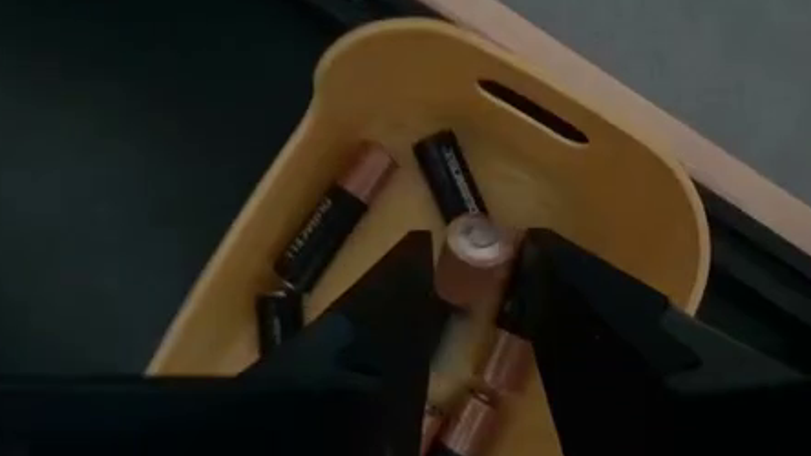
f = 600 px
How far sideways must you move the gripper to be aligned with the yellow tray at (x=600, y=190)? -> Approximately 39 mm right.
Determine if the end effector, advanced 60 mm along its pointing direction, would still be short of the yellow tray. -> no
